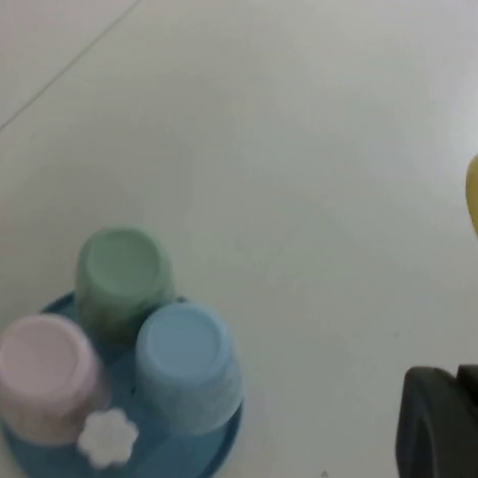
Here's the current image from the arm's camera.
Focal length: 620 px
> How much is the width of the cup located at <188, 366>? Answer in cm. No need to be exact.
roughly 7 cm
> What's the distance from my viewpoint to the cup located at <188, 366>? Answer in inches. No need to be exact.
roughly 15 in
